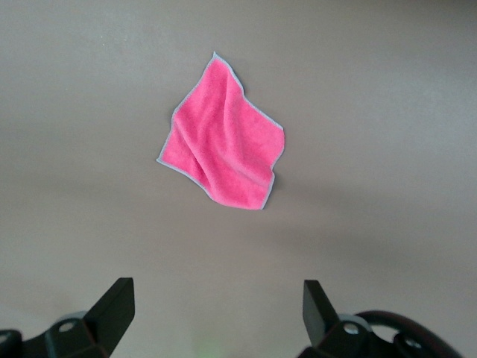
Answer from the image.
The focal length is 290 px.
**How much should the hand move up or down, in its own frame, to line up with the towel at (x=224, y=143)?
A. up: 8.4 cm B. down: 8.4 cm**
A.

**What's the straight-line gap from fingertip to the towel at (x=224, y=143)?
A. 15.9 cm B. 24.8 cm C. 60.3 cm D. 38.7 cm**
D.

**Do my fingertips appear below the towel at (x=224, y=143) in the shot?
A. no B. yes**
B.

